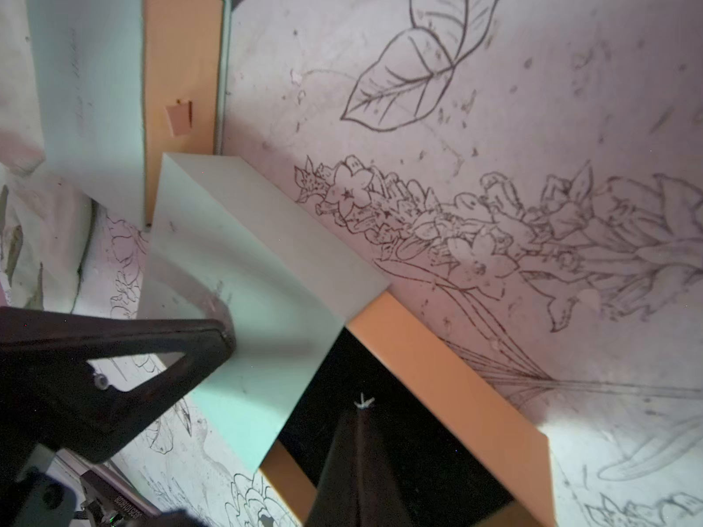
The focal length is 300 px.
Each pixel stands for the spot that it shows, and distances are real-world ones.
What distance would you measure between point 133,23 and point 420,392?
145 millimetres

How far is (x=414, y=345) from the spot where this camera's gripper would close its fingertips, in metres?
0.030

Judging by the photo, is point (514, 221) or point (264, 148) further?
point (264, 148)

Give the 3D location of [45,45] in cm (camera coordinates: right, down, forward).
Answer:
(-13.6, -9.1, 13.2)

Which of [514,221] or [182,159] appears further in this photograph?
[182,159]

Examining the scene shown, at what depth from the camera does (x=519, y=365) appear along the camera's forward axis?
100mm

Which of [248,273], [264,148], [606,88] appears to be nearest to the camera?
[606,88]

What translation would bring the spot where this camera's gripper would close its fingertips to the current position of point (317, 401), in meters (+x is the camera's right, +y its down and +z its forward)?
(-0.016, 0.002, 0.024)

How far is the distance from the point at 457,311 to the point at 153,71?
0.135 meters

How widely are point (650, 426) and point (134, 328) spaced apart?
16.4cm

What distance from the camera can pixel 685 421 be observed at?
0.268 ft

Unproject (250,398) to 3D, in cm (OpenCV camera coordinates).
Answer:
(-3.9, 4.9, 11.8)

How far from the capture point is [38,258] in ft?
0.864

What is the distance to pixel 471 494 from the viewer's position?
94 mm

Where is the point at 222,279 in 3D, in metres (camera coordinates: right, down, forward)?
(-0.047, 0.005, 0.109)

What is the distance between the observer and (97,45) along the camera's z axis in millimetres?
112

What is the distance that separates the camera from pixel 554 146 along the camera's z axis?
8.1 centimetres

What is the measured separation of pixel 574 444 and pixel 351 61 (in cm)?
14.2

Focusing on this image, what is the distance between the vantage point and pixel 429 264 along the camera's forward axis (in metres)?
0.107

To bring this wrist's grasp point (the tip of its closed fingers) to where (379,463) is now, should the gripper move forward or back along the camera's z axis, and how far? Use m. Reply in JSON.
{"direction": "back", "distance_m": 0.024}

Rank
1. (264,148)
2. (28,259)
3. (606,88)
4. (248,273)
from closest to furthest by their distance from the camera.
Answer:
(606,88) < (248,273) < (264,148) < (28,259)

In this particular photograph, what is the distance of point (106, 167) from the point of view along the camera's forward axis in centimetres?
12.9

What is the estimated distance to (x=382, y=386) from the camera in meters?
0.101

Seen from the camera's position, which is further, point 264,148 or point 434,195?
point 264,148

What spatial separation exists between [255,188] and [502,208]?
0.092 m

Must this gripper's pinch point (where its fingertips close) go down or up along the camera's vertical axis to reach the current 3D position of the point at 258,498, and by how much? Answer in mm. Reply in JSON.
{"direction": "down", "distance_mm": 96}
